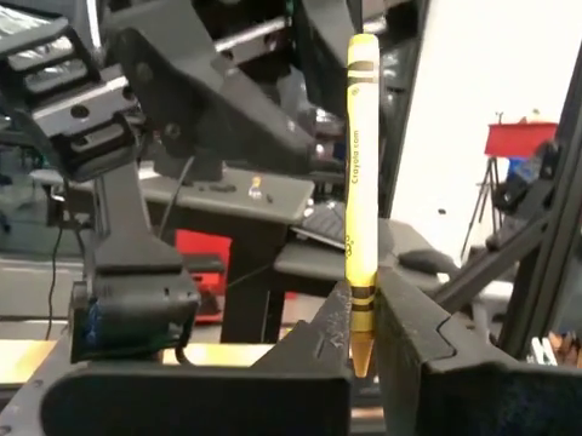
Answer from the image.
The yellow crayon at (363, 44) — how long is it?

8.1 centimetres.

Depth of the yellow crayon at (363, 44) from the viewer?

9.4 centimetres.

